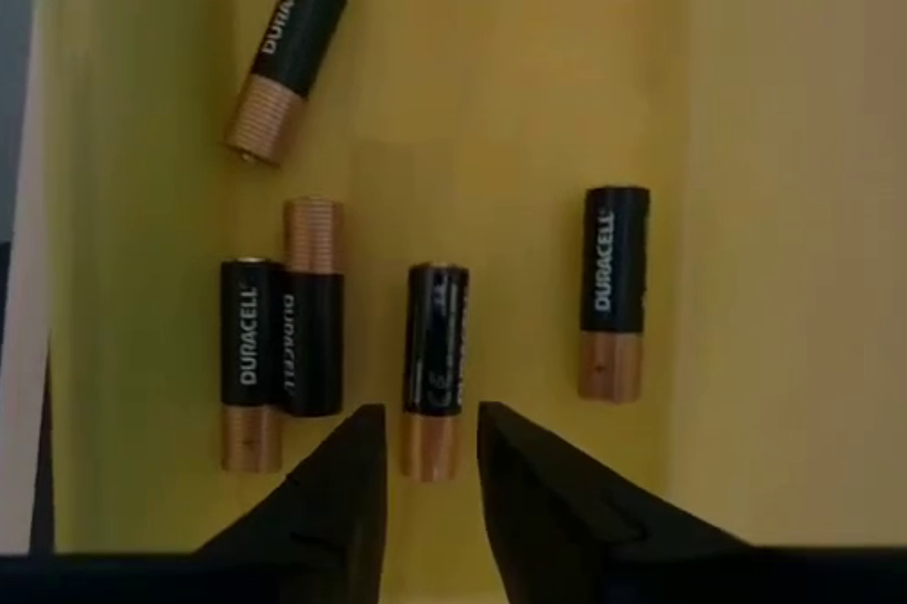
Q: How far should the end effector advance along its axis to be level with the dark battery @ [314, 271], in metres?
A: 0.026
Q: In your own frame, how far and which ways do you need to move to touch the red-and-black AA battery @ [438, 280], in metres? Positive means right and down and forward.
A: (+0.002, -0.022, +0.025)
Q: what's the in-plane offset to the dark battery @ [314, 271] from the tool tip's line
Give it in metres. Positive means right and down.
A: (-0.024, -0.024)
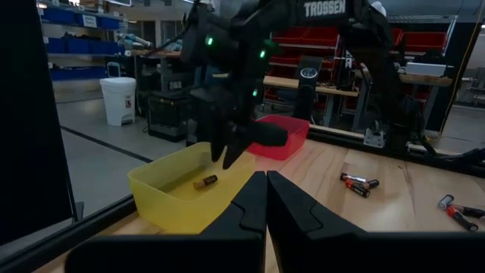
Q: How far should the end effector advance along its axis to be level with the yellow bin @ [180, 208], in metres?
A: 0.168
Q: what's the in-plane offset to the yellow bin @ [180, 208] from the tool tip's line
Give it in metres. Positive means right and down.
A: (-0.092, +0.135)
